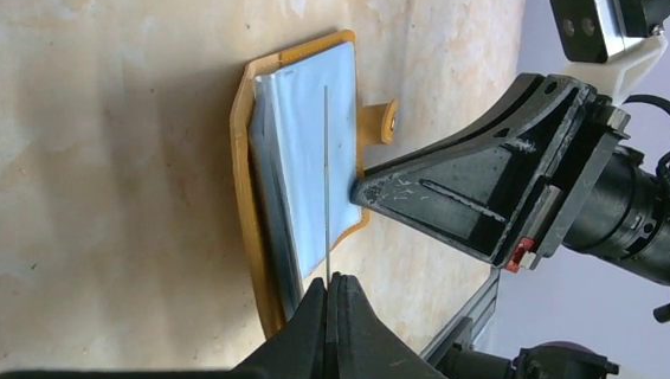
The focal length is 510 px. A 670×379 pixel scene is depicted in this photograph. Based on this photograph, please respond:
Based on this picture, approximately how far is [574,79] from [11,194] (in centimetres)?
23.5

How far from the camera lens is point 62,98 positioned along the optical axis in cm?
12.7

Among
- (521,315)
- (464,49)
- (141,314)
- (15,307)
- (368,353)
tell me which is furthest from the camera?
(521,315)

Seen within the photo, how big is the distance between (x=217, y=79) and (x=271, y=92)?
20 mm

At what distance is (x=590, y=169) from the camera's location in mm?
249

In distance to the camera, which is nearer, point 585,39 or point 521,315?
point 585,39

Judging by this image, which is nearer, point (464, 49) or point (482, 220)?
point (482, 220)

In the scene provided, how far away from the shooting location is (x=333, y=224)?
0.824 ft

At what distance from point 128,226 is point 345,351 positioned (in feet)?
0.281

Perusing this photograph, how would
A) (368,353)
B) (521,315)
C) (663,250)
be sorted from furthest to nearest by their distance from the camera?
1. (521,315)
2. (663,250)
3. (368,353)

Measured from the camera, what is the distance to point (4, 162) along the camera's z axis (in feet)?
0.379

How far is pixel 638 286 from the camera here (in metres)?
0.708

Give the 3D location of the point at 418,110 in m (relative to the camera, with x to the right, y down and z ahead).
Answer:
(0.059, -0.055, 0.364)

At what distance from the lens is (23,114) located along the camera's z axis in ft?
0.389

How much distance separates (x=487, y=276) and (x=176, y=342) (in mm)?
600

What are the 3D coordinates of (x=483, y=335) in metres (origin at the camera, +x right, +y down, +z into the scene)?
(0.214, 0.211, 0.724)

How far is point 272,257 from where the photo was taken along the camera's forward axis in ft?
0.608

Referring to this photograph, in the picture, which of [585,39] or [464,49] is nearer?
[585,39]

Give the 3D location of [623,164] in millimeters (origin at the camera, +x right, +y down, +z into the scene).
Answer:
(152, -13, 269)

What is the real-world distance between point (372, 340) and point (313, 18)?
0.542ft

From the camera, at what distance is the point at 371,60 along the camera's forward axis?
0.930ft

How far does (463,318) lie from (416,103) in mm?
330

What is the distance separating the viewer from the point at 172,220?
16.4 centimetres
